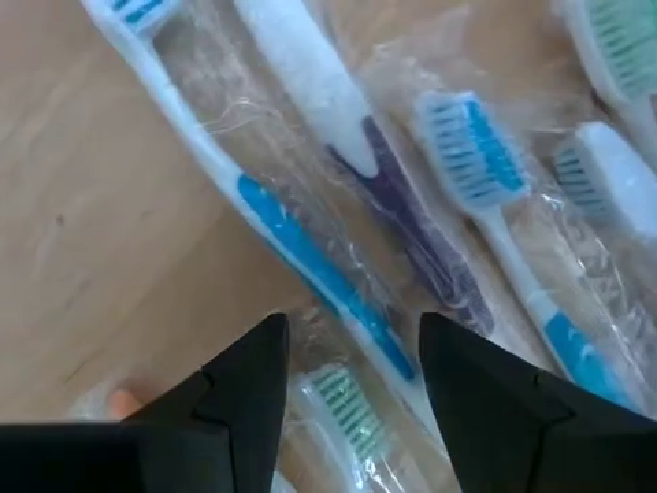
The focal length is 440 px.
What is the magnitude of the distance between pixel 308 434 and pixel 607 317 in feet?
0.27

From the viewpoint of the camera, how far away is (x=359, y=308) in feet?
0.35

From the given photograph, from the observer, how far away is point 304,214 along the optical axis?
10.6 centimetres

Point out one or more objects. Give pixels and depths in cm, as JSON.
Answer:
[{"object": "blue-handled toothbrush", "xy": [305, 267], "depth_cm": 10.1}]

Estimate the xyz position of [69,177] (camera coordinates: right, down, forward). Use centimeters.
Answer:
(-5.9, -1.6, 9.7)

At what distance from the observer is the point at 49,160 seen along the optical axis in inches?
3.79

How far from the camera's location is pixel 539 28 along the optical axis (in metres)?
0.11

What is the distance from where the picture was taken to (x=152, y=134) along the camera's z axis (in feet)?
0.33

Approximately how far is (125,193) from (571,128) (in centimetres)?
10.7

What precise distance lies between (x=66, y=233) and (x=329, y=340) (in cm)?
6.7

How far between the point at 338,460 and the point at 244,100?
9.4 centimetres

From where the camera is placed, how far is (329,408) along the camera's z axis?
0.11 metres

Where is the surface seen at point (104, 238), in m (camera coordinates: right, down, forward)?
(-0.052, -0.002, 0.100)

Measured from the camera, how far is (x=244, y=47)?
100 millimetres

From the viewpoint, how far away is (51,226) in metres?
0.10
